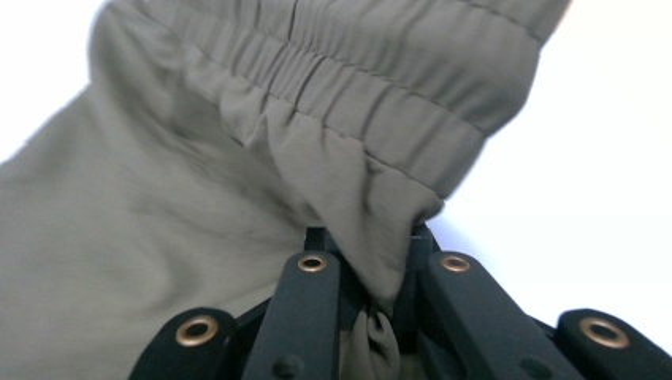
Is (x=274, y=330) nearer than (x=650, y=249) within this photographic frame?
Yes

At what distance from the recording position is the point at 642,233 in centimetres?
13.5

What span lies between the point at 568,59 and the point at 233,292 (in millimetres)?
189

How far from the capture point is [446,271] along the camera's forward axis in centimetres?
7.0

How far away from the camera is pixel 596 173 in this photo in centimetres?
14.6

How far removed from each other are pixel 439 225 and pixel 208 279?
0.093 metres

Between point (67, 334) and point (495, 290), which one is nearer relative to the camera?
point (495, 290)

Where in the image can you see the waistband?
(373, 102)

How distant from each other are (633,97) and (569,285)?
9.8 cm

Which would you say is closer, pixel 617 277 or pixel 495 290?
pixel 495 290

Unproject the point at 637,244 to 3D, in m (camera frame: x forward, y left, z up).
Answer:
(0.133, -0.118, -0.022)

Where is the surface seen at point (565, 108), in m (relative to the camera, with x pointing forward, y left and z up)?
(0.160, -0.107, 0.038)

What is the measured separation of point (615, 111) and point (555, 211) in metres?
0.060

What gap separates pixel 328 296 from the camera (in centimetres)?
6.2

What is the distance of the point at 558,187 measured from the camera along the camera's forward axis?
0.145m

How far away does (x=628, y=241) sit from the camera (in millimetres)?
134

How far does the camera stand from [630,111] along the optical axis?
0.511ft

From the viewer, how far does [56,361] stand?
11.3 centimetres
